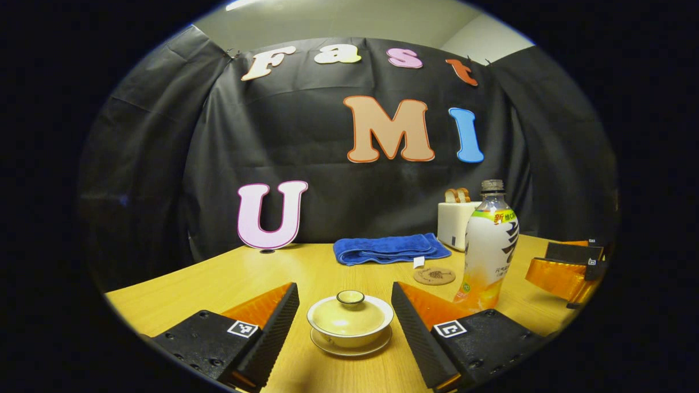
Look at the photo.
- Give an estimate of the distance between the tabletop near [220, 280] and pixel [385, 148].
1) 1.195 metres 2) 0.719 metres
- 2)
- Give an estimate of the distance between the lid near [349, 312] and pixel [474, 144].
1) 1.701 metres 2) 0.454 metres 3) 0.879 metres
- 3)
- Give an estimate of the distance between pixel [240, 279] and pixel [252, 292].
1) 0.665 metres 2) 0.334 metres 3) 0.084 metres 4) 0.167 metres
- 3)
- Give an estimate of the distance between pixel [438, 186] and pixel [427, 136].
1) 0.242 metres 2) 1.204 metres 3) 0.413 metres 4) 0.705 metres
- 1)
